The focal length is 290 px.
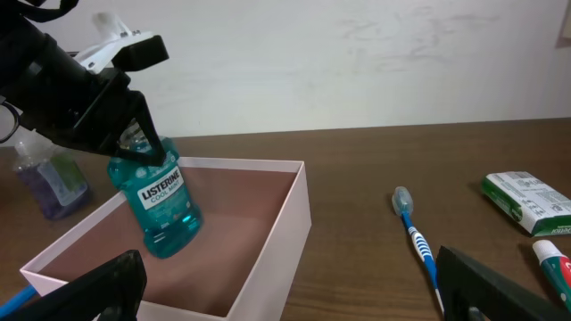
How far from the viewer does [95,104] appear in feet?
0.737

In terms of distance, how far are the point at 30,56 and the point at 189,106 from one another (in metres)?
0.466

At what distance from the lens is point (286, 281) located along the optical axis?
0.276 metres

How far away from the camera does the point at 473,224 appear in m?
0.331

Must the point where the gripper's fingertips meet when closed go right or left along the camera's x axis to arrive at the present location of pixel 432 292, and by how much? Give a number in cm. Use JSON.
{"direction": "right", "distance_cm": 13.8}

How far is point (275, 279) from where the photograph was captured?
0.244 meters

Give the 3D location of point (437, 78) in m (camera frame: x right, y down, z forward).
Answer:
(0.289, -0.150, 0.537)

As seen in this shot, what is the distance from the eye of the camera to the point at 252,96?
0.624m

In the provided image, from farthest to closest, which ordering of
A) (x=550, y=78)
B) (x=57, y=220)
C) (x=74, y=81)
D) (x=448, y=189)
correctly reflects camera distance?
(x=550, y=78) > (x=57, y=220) > (x=448, y=189) > (x=74, y=81)

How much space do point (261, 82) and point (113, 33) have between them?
35.5 cm

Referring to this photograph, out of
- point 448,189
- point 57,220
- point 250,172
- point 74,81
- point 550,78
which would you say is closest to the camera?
point 74,81

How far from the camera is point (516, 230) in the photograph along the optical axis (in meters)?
0.314

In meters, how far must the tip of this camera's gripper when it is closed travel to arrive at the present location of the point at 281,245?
0.167

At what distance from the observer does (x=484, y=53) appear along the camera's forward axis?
1.643 feet

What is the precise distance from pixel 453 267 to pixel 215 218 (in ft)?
1.168

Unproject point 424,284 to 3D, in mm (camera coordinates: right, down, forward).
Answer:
(134, 119, 272)

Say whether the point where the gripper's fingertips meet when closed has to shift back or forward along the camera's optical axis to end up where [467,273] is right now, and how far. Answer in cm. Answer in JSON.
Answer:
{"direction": "back", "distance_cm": 1.7}

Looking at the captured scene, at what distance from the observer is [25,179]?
42.9 centimetres

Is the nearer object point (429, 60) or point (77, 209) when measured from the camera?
point (77, 209)

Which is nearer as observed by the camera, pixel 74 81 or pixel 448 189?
pixel 74 81

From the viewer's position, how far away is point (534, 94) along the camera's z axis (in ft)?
1.706

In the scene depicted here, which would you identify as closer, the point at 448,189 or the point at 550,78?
the point at 448,189

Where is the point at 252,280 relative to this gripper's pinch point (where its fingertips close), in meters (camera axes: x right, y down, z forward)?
(-0.021, 0.048, 0.104)

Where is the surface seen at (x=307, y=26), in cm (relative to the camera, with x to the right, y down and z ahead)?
(4.5, -24.6, 53.3)

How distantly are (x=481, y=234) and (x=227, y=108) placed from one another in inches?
20.31

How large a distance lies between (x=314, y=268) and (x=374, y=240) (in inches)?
3.09

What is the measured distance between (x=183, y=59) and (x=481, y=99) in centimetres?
59.7
